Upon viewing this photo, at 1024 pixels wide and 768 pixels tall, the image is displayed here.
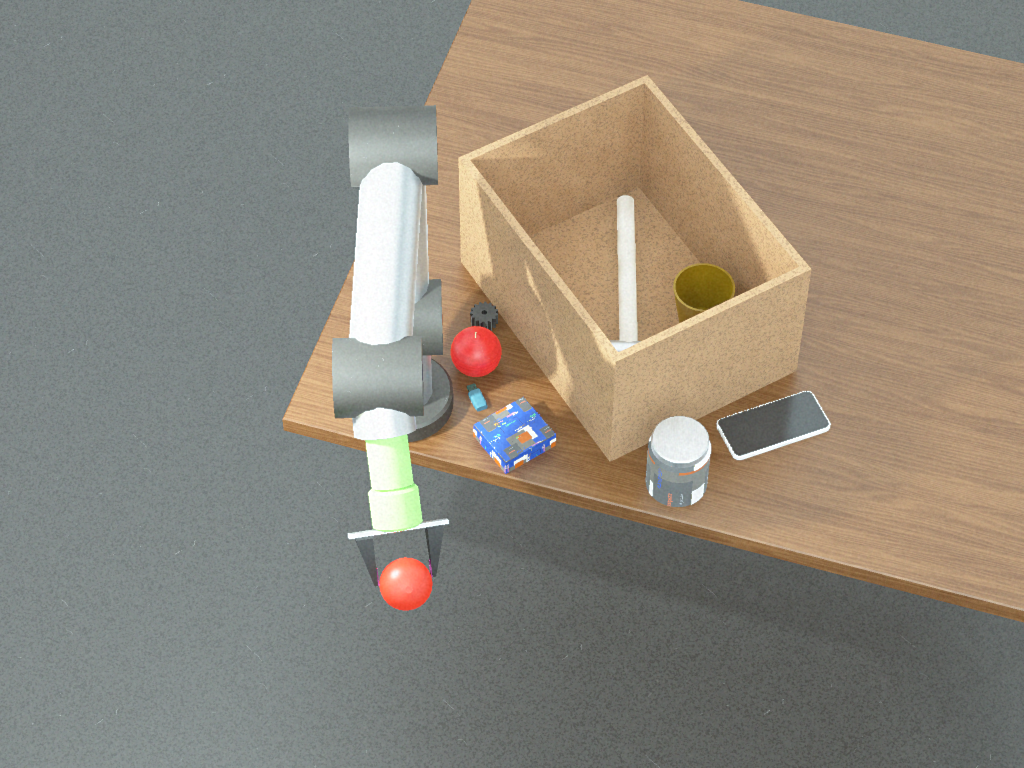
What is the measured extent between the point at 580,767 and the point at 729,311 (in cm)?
89.2

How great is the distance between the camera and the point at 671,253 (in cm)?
372.7

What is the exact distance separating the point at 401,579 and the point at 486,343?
1.449ft

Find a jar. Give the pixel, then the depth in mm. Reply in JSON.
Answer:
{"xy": [678, 461], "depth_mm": 3390}

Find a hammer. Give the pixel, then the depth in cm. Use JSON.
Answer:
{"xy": [626, 274], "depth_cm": 367.1}

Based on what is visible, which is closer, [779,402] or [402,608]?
[402,608]

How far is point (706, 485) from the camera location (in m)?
3.474

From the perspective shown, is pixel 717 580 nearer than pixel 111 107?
Yes

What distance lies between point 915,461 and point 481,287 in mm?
651

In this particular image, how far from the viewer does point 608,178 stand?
3745 millimetres

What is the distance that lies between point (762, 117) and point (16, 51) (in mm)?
1613

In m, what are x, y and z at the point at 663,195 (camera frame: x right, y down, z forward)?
(0.214, -0.267, 3.733)

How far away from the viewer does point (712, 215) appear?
11.846 ft

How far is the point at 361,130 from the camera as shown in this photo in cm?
324.9

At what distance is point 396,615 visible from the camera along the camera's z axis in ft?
13.517

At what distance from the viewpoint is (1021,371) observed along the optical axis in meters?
3.607

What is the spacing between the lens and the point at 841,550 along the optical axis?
11.259 feet

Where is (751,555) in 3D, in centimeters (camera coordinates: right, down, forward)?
(38.0, 27.2, 418.8)

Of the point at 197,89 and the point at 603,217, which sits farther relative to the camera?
the point at 197,89
